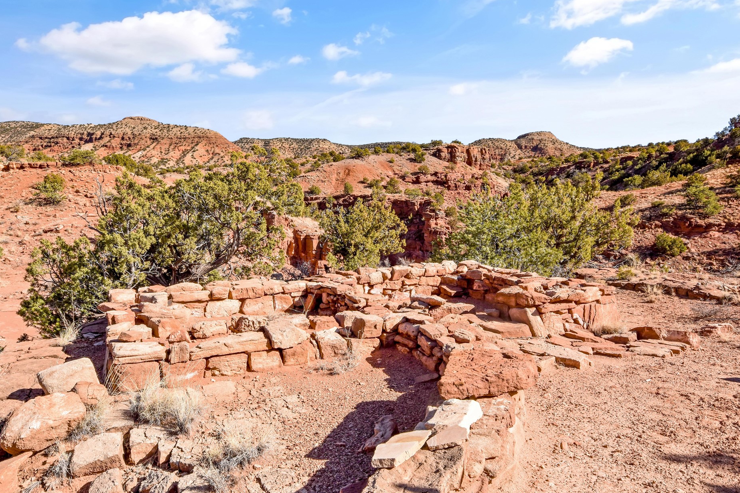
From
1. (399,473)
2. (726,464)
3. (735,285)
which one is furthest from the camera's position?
(735,285)

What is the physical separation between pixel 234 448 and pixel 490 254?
11.9 metres

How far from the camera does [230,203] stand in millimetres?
12560

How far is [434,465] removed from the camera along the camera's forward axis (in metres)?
3.00

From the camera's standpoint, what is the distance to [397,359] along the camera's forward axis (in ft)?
22.3

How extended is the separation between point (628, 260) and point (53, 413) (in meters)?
22.8

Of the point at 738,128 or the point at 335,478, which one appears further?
the point at 738,128

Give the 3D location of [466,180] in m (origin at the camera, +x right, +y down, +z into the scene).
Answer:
(10.58, -7.21, 43.35)

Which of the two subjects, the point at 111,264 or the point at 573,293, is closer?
the point at 573,293

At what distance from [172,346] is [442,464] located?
15.4 ft

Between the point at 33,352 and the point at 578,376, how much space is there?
9.02 m

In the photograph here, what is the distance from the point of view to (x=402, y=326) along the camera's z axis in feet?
23.8

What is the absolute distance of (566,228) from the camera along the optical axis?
15.0 meters

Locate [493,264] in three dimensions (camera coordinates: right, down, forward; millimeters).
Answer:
(4453, 648, 14175)

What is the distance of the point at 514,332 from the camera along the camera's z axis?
761 centimetres

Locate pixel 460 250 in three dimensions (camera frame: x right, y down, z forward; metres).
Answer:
(3.49, 0.18, 15.11)

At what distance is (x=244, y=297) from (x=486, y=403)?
6253 millimetres

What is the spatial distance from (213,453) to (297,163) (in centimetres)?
4867

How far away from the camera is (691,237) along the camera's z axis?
69.5ft

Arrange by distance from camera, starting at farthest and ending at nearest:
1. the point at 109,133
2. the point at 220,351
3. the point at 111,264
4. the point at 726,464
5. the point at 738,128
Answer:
the point at 109,133, the point at 738,128, the point at 111,264, the point at 220,351, the point at 726,464

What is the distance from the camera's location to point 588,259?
49.7 feet

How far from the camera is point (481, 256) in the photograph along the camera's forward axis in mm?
14354

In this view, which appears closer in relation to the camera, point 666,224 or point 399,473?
point 399,473
